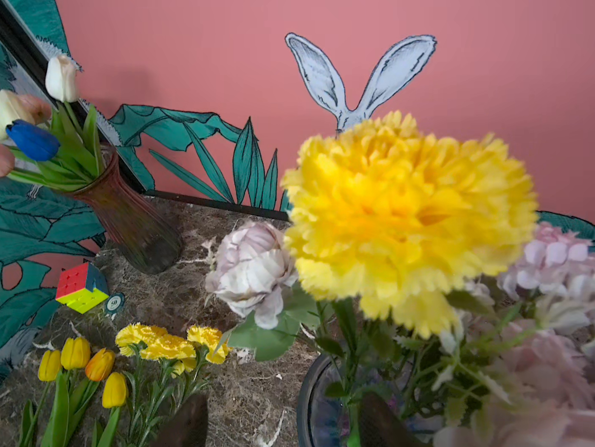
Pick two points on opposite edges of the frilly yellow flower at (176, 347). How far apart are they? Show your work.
Actual size ≈ 6.6 cm
Edges: (146, 347), (194, 347)
Size in the image = 194 − 146 = 48 px
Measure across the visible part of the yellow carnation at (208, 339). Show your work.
Actual size ≈ 6.2 cm
Edges: (195, 325), (225, 358)
Size in the image = √((225 − 195)² + (358 − 325)²) = 45 px
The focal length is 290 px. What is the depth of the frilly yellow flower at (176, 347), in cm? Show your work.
Depth = focal length × actual size / size in the image = 290 × 6.6 / 48 = 39.9 cm
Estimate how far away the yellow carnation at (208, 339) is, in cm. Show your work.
Depth = focal length × actual size / size in the image = 290 × 6.2 / 45 = 40.0 cm
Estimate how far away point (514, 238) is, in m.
0.071
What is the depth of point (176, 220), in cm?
61.3
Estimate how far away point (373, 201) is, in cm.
7.7
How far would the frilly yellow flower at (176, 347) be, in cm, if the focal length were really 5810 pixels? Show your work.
Depth = focal length × actual size / size in the image = 5810 × 6.6 / 48 = 798.9 cm
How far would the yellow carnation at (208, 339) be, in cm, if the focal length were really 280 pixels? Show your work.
Depth = focal length × actual size / size in the image = 280 × 6.2 / 45 = 38.6 cm
